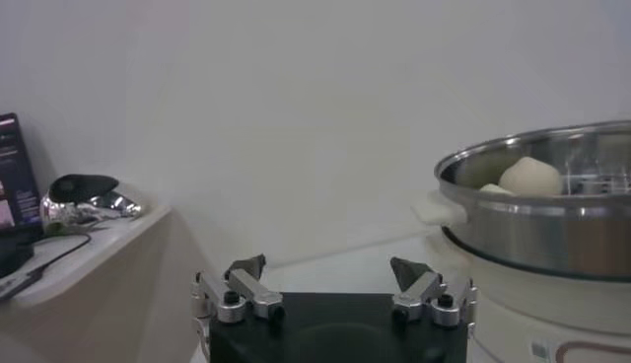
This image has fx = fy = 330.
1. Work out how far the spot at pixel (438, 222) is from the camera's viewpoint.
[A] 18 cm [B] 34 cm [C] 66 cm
B
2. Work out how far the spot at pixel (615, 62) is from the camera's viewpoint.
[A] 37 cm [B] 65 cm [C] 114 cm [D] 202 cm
B
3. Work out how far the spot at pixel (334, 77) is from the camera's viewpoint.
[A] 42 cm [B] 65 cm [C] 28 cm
B
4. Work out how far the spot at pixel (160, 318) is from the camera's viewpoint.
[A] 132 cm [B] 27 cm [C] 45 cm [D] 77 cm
D
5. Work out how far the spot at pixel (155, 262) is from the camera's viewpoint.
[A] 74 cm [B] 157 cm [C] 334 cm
A
